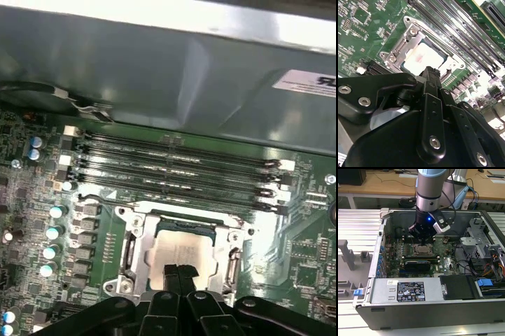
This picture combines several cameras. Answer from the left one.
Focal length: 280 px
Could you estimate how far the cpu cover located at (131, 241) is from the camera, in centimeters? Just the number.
19.4
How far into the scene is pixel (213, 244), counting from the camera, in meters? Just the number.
0.194
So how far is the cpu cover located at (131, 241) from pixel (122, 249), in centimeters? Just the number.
0.8
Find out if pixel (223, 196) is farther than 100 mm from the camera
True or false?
True.
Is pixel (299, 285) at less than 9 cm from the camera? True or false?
False.
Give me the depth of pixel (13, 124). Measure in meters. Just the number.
0.202
